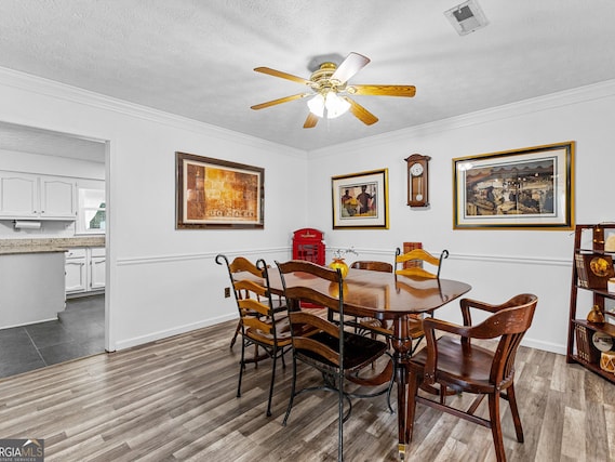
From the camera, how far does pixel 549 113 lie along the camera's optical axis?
9.43 feet

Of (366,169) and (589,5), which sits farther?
(366,169)

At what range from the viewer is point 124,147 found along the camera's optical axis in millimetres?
3190

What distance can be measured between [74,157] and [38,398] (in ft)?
15.3

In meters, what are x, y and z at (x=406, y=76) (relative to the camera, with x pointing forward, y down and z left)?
(2.50, -1.27, -0.82)

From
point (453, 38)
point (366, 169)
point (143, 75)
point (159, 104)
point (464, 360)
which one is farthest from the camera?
point (366, 169)

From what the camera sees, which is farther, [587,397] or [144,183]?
[144,183]

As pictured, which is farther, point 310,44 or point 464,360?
point 310,44

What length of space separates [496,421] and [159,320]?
126 inches

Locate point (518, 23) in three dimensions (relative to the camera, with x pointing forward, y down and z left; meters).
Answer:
(1.83, -1.27, -1.29)

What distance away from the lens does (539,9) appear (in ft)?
5.60

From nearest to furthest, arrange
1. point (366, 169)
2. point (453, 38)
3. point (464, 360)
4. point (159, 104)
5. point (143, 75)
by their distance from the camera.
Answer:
point (464, 360) < point (453, 38) < point (143, 75) < point (159, 104) < point (366, 169)

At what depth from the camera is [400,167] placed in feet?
13.1

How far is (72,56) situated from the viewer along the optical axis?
233cm

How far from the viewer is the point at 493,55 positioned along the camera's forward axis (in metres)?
2.20

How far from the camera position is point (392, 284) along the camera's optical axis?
2.22 m

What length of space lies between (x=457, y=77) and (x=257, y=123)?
87.1 inches

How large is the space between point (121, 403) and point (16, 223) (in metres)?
4.71

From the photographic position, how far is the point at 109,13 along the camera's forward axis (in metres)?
1.85

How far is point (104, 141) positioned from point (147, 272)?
136 cm

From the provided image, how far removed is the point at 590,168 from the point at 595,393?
1.88m

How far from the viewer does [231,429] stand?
1.89 metres

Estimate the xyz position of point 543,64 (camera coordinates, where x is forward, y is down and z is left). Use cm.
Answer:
(231, -129, -183)
